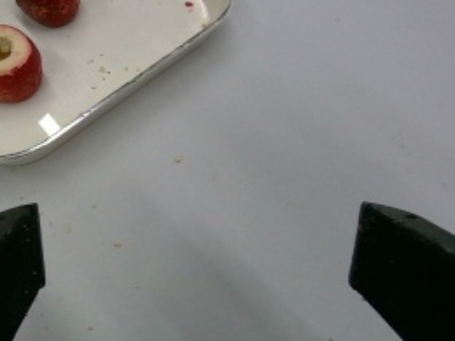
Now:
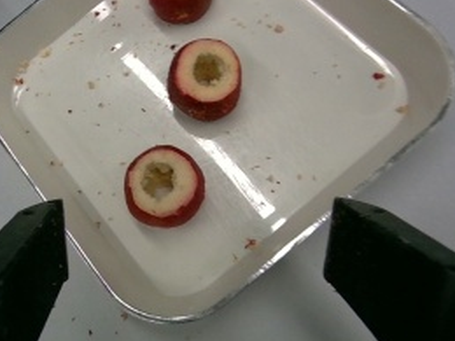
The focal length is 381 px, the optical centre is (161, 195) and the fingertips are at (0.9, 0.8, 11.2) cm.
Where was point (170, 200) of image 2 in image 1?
[6, 62]
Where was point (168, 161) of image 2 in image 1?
[7, 35]
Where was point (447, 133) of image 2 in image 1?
[238, 45]
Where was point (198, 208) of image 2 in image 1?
[37, 88]
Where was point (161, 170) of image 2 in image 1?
[2, 49]
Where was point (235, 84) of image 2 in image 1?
out of view
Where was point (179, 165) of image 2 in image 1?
[16, 38]
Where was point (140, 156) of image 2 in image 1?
out of view
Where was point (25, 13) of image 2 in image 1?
out of view
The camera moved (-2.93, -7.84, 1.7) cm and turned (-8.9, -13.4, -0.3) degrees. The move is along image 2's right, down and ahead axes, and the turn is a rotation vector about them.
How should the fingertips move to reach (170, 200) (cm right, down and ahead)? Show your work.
In image 1: (6, 62)
Lens distortion: small
With the camera's turn undone = (6, 62) rotated by (8.9, 13.4, 0.3) degrees = (97, 2)
Disparity in y = 2 - 200 = -198 px
Pixels from centre = 2 - 195 = -193 px
Depth = (focal length × move down - pixels from centre × move ahead) / disparity = (381 × (-7.84) - (-193) × 1.7) / (-198) = (-2987.04 - (-328.1)) / (-198) = -2658.94 / (-198) = 13.4 cm
Right of the camera = (x - centre x) × depth / focal length = (170 - 161) × 13.4 / 381 = 0.3 cm
Down from the camera = (y - centre y) × depth / focal length = (200 - 195) × 13.4 / 381 = 0.2 cm
Offset = (right, down, depth) - fingertips = (0.3, 0.2, 13.4) - (0.9, 0.8, 11.2) = (-0.6, -0.6, 2.2) cm
Would closing now pinch that exact spot? no
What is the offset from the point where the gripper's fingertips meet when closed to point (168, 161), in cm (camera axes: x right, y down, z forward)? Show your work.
In image 1: (7, 35)
Lens distortion: small
With the camera's turn undone = (7, 35) rotated by (8.9, 13.4, 0.3) degrees = (97, -27)
Disparity in y = -27 - 161 = -188 px
Pixels from centre = -27 - 195 = -222 px
Depth = (focal length × move down - pixels from centre × move ahead) / disparity = (381 × (-7.84) - (-222) × 1.7) / (-188) = (-2987.04 - (-377.4)) / (-188) = -2609.64 / (-188) = 13.9 cm
Right of the camera = (x - centre x) × depth / focal length = (168 - 161) × 13.9 / 381 = 0.3 cm
Down from the camera = (y - centre y) × depth / focal length = (161 - 195) × 13.9 / 381 = -1.2 cm
Offset = (right, down, depth) - fingertips = (0.3, -1.2, 13.9) - (0.9, 0.8, 11.2) = (-0.6, -2.0, 2.7) cm
Would closing now pinch that exact spot? no
